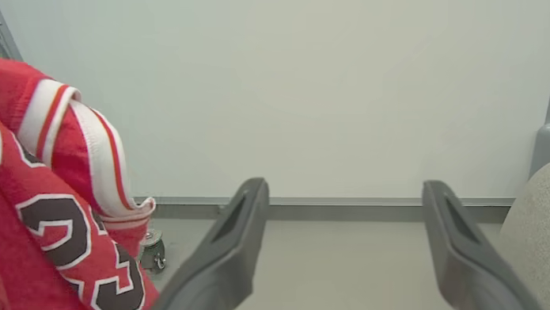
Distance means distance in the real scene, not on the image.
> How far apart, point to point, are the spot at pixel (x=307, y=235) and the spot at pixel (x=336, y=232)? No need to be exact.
7 centimetres
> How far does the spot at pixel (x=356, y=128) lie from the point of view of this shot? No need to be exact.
74 centimetres
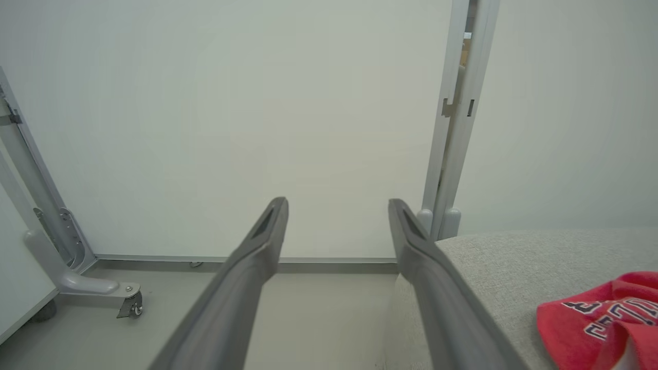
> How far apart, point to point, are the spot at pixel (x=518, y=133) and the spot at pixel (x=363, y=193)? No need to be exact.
38 centimetres
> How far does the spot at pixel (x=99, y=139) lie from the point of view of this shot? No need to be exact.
61 centimetres
